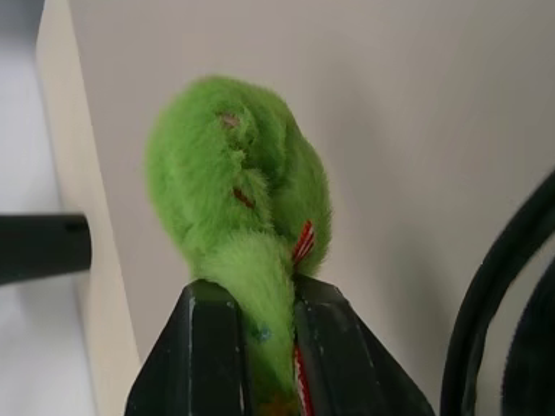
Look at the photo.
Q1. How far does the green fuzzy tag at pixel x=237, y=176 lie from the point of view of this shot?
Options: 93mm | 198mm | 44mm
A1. 93mm

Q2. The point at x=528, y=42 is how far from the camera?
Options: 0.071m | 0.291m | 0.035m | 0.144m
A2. 0.144m

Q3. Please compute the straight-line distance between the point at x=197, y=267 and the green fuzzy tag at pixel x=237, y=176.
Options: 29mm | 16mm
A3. 16mm

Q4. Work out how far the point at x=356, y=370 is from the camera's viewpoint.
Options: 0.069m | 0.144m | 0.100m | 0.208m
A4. 0.069m

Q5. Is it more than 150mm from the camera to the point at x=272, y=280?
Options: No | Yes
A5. No

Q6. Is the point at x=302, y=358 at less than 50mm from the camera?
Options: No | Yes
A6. No

